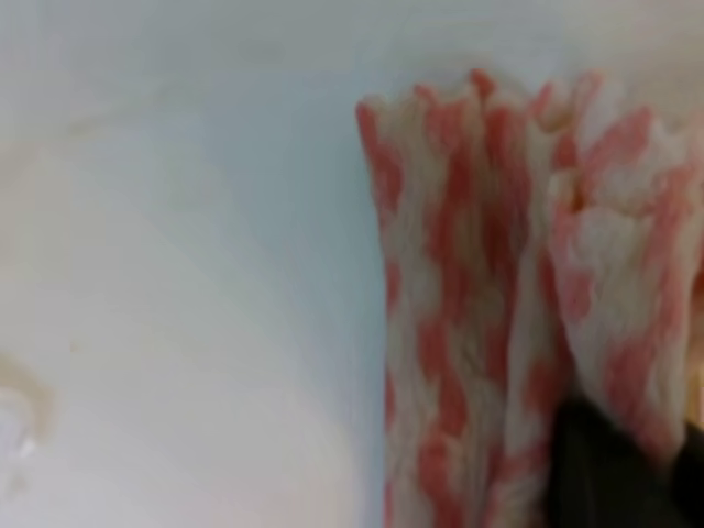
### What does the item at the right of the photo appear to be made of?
Soft, crumpled fabric

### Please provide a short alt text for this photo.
A blurry close-up shows a folded red and cream cloth by a dark gripper over a pale surface.

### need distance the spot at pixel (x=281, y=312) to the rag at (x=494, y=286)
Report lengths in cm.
approx. 5.1 cm

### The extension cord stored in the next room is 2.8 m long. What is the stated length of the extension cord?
2.8 m

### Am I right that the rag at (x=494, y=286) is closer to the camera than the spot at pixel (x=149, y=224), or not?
yes

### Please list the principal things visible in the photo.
A patterned cloth, a pale surface and dark gripper tips

